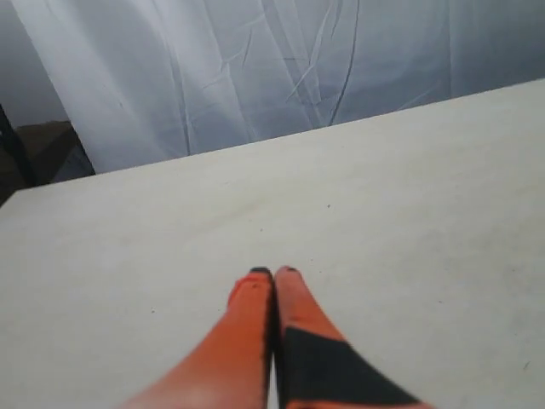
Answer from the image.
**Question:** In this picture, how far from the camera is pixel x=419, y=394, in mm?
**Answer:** 279 millimetres

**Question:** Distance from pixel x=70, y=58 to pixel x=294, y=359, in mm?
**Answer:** 764 millimetres

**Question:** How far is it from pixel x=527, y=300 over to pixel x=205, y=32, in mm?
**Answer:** 609 millimetres

